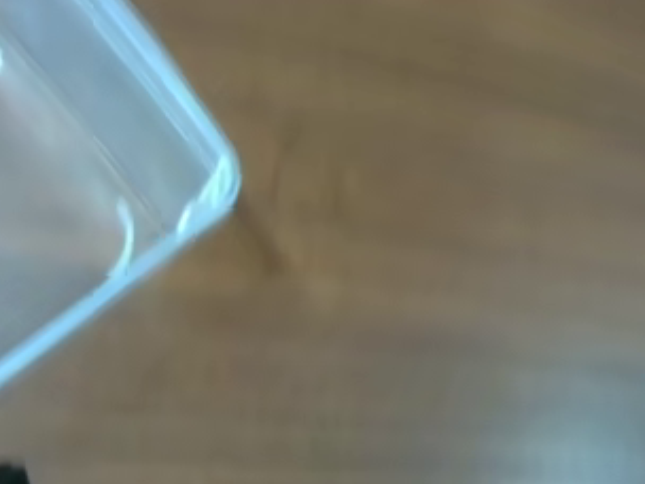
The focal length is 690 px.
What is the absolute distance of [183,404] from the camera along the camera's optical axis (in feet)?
1.088

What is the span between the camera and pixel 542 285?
41.6 cm

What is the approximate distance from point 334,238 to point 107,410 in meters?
0.144

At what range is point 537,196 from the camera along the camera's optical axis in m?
0.434

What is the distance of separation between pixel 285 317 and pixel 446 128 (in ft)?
0.525

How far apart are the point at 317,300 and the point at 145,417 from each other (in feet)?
0.339

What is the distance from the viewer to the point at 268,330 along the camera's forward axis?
354 mm

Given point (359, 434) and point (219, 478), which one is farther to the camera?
point (359, 434)

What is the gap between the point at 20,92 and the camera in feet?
1.145

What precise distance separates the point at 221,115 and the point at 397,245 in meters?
0.121

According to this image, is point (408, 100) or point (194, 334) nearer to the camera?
point (194, 334)

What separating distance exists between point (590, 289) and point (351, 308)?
0.165 m

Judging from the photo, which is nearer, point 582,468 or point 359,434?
point 359,434

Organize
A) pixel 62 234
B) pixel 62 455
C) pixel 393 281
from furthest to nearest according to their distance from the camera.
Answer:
pixel 393 281, pixel 62 234, pixel 62 455

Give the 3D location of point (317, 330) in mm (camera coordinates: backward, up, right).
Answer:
(-362, -46, -2)

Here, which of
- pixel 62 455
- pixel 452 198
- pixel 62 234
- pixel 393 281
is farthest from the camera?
pixel 452 198

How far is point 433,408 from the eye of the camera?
0.371m

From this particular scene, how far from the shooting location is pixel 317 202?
383 millimetres

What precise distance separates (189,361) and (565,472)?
222 mm

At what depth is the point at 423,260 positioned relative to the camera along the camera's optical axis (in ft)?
1.293

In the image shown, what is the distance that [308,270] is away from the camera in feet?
1.215

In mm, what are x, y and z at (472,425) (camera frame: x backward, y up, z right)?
(-376, -102, 83)

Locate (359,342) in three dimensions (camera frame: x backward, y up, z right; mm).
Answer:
(-368, -54, 20)
